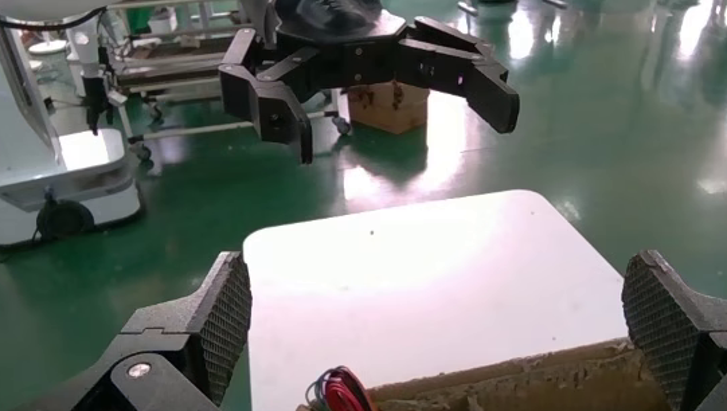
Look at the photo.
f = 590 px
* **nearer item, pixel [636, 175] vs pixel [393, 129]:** Pixel [636, 175]
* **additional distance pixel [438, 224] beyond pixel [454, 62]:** 0.73 m
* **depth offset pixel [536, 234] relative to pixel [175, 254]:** -1.41 m
